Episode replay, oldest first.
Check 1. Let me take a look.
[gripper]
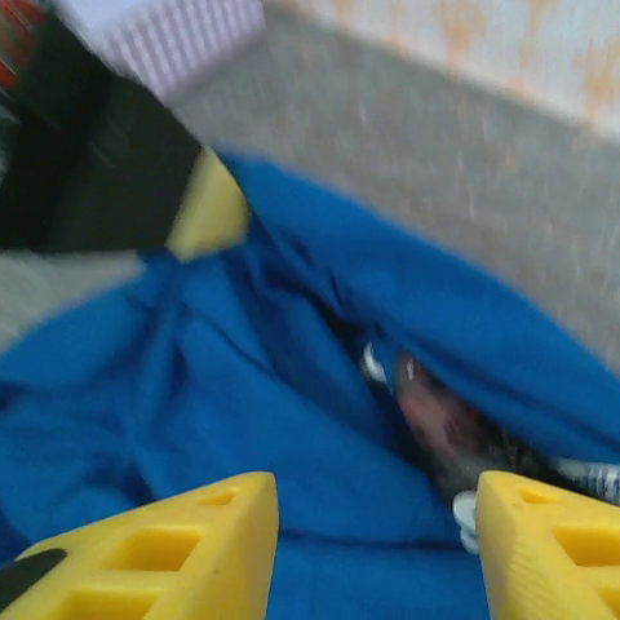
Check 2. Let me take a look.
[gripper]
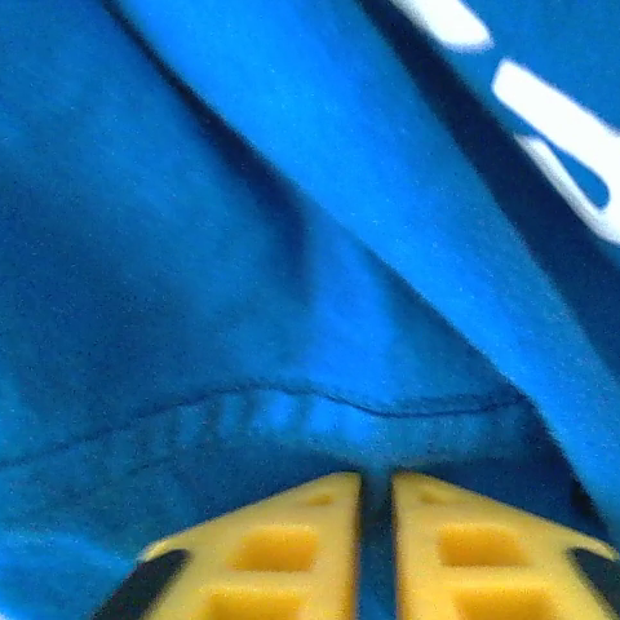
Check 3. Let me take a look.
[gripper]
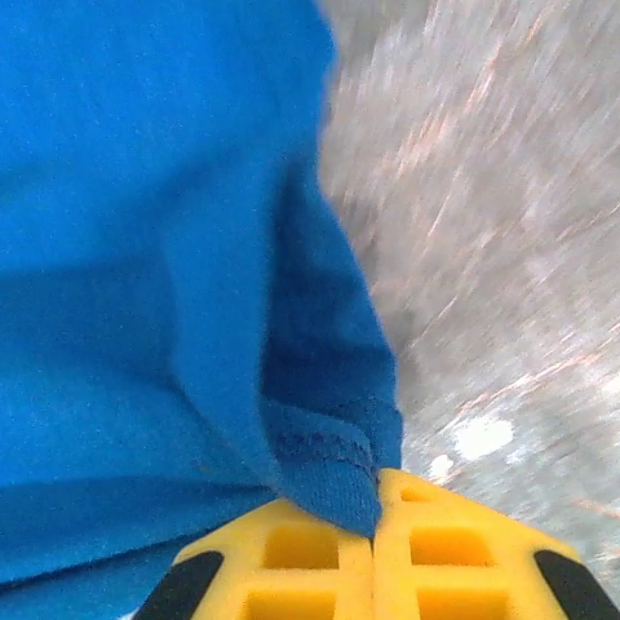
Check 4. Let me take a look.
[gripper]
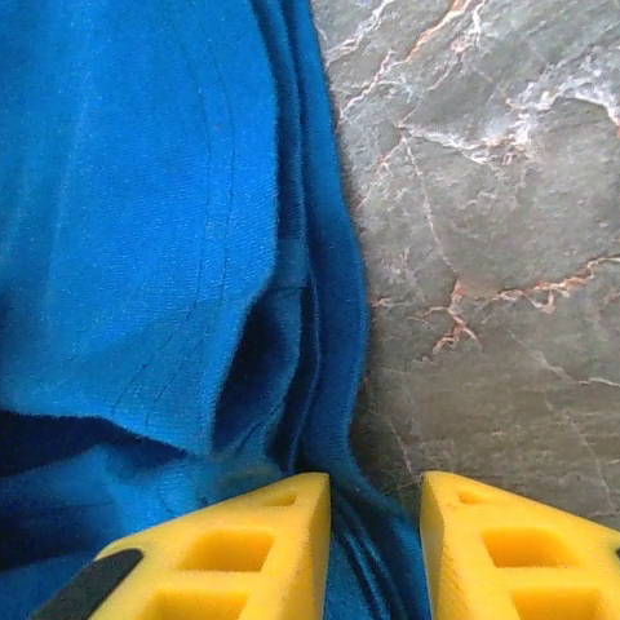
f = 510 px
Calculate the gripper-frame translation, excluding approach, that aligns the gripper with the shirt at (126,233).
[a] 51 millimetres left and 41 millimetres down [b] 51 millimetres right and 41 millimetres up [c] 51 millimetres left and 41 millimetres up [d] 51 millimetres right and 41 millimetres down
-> c
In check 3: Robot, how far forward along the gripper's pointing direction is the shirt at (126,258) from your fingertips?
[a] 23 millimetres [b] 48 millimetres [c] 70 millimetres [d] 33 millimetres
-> b
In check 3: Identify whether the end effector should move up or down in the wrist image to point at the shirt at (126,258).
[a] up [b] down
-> a
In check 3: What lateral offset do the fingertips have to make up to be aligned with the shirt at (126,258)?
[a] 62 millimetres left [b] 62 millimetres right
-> a
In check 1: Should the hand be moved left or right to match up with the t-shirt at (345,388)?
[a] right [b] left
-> b
